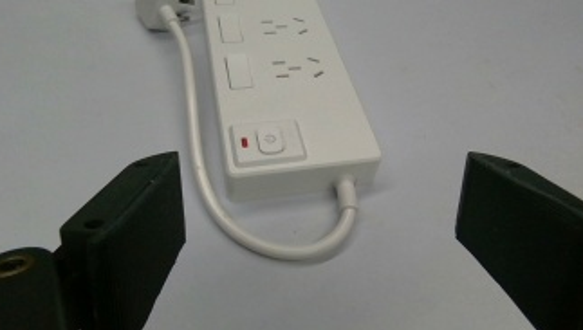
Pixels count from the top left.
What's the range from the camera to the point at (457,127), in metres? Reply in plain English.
The point at (457,127) lies at roughly 0.265 metres from the camera.
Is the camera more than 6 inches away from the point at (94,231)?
No.
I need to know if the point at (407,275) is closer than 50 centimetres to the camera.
Yes.
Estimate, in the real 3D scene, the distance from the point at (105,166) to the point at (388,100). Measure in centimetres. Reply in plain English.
The point at (388,100) lies at a distance from the point at (105,166) of about 18.7 centimetres.
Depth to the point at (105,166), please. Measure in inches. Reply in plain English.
The point at (105,166) is at a depth of 8.8 inches.
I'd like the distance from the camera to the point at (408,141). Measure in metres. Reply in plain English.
The estimated depth of the point at (408,141) from the camera is 0.253 metres.
